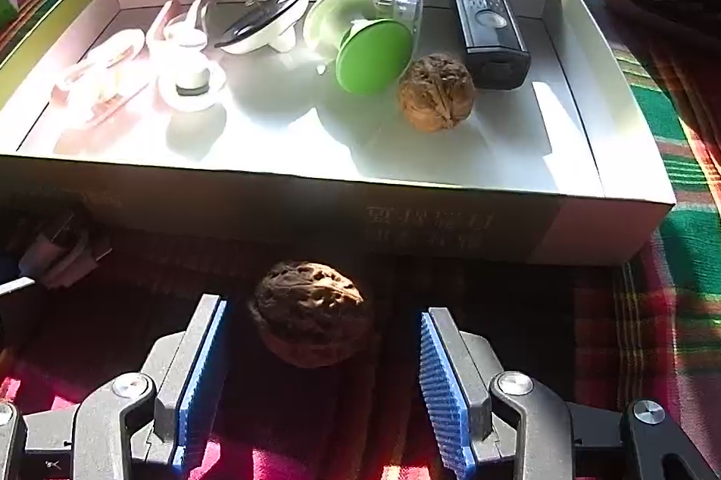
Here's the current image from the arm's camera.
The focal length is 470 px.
The estimated width of the walnut at 435,92 is 2.7 cm.
Measured from the camera, the box at 554,171 is 15.2 cm away.
